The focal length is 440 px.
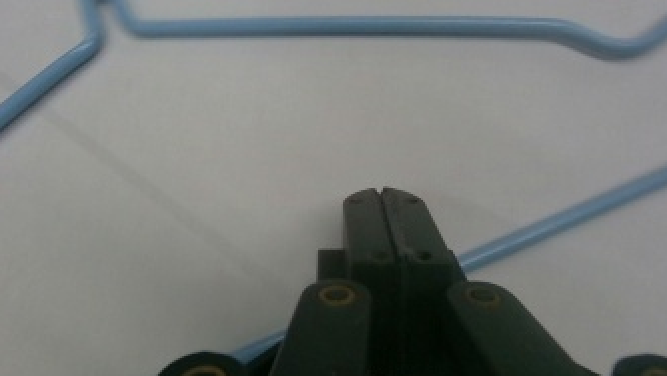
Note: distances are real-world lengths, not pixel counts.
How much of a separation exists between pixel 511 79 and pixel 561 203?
0.123 ft

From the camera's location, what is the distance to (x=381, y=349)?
0.238 feet

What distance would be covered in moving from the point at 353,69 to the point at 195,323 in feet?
0.267

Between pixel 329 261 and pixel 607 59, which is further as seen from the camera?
pixel 607 59

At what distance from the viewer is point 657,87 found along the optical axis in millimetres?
120

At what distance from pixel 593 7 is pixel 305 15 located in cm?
8.5

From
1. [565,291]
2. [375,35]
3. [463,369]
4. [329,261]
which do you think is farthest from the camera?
[375,35]

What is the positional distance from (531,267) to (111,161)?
11.6 centimetres

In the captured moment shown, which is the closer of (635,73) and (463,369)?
(463,369)

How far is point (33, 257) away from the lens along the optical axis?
0.381 feet

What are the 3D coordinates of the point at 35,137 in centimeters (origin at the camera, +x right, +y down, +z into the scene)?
(-8.5, -1.5, 12.6)

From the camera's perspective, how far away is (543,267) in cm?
10.8

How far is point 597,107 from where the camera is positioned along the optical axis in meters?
0.120

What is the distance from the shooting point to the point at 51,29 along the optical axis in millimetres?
136

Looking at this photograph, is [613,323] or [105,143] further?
[105,143]

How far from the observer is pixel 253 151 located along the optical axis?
12.1 cm

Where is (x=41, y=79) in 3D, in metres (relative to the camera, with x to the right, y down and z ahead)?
(-0.087, -0.032, 0.131)

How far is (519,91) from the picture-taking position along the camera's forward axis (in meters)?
0.122

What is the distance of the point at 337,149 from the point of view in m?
0.120

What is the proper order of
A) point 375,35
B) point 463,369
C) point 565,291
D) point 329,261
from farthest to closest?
point 375,35 → point 565,291 → point 329,261 → point 463,369

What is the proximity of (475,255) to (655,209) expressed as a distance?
4.9 centimetres

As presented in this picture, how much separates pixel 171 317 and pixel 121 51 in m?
0.080

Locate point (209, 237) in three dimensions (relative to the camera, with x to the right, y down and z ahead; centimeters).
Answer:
(-3.3, 1.3, 11.5)
